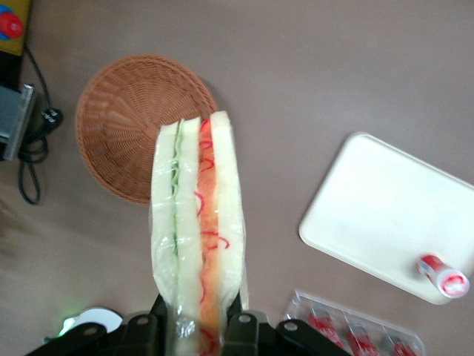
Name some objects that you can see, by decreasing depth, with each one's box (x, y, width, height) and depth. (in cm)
1. clear plastic container: [284, 291, 143, 65], 66.8 cm
2. white tray: [299, 133, 175, 171], 61.1 cm
3. brown wicker basket: [76, 55, 140, 150], 59.1 cm
4. red and white bottle: [416, 254, 54, 45], 55.8 cm

